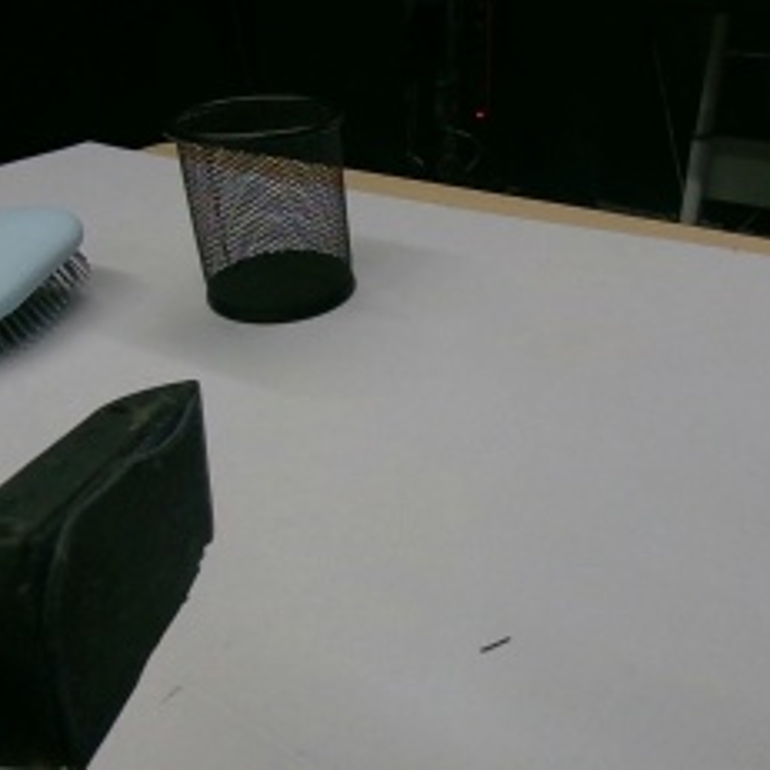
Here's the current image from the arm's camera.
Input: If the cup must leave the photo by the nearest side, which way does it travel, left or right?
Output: left
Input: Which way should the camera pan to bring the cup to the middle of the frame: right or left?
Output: left
